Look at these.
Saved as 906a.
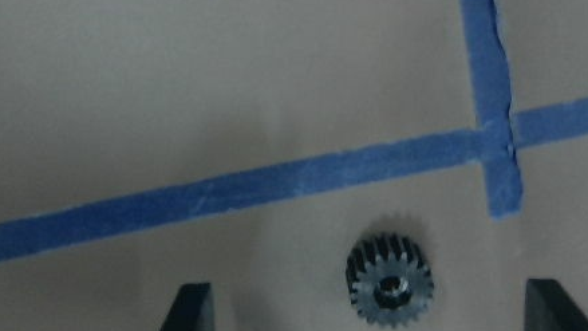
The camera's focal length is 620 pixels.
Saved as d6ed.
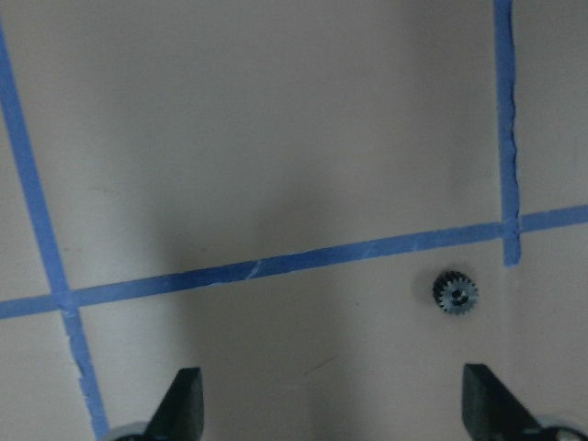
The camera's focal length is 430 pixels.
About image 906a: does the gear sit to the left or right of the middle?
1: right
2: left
1
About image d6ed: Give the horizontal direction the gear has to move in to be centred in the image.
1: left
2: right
1
